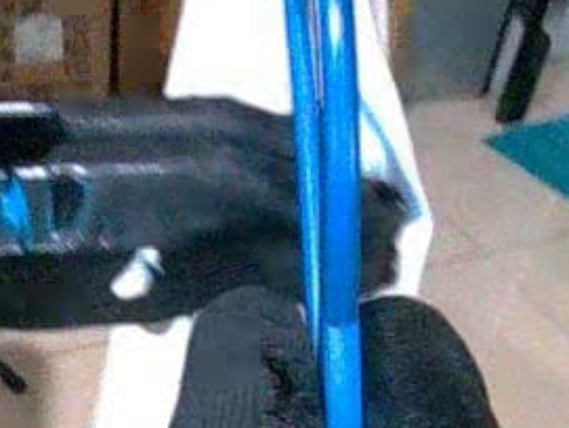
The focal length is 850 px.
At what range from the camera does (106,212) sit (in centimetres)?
12.4

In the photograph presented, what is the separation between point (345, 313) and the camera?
2.92 inches

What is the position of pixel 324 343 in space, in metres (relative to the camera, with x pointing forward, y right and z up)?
(0.075, 0.004, -0.012)

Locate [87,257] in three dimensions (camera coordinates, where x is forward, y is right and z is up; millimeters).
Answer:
(125, -29, -7)

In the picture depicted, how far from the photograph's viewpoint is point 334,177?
0.254 feet

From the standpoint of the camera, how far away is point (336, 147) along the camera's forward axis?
0.257ft

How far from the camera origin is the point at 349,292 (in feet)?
0.243

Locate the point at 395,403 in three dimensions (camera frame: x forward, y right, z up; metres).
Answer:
(0.075, 0.010, -0.017)

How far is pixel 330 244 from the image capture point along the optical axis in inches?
2.91

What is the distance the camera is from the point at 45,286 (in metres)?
0.127

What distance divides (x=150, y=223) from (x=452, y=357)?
0.056 m

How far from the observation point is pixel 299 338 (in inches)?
3.00

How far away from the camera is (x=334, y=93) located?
0.256 ft
